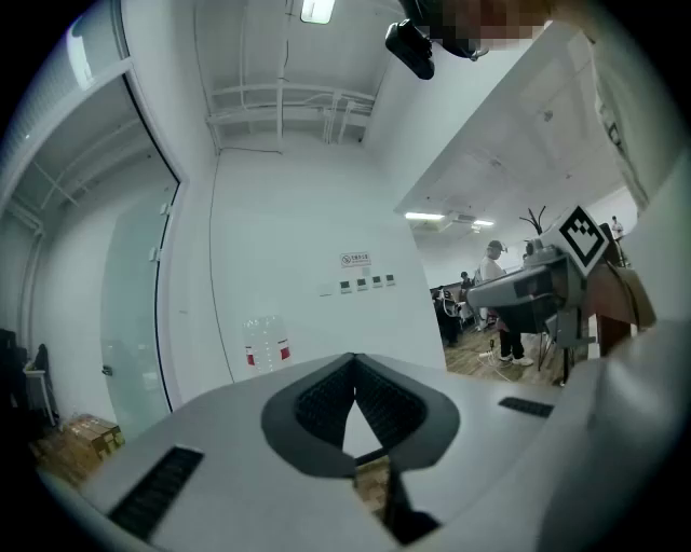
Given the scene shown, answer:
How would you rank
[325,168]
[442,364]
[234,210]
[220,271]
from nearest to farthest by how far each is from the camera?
[220,271], [234,210], [442,364], [325,168]

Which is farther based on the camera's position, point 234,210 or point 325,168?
point 325,168

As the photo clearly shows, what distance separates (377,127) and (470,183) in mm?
2935

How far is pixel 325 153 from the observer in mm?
1579

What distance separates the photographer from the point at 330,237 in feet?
4.262

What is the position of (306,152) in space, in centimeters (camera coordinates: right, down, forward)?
(-45.4, -135.4, 150.9)

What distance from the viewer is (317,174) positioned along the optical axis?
4.777ft

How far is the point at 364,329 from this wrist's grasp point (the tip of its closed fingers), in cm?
112.7

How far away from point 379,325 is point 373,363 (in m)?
1.188

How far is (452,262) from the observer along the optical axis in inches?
185.14

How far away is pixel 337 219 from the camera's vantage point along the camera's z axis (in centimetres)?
136.5

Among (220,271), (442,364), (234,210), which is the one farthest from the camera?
(442,364)

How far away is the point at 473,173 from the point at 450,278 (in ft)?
9.958

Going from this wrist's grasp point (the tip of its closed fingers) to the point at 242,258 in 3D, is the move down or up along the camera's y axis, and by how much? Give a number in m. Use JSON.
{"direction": "up", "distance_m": 0.180}

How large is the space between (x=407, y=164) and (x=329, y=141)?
105.8cm

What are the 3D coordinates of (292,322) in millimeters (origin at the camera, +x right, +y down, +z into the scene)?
(-377, 323, 1051)

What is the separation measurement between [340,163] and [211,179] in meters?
1.331

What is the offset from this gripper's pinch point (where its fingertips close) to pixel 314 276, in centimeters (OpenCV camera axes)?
(-24.9, -4.6, 107.0)

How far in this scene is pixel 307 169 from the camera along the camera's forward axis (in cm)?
143.9

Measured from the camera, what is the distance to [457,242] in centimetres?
491.5

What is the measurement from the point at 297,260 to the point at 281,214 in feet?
1.425

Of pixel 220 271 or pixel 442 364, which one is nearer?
pixel 220 271

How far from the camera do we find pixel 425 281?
144.8 centimetres

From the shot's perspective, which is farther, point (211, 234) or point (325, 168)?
point (325, 168)

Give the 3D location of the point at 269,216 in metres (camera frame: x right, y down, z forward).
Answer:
(-0.633, -0.483, 1.203)

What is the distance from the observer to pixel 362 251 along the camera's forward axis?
1.343 m

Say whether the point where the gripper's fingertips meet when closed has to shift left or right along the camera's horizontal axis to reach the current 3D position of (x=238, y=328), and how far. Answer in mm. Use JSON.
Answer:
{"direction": "left", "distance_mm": 733}
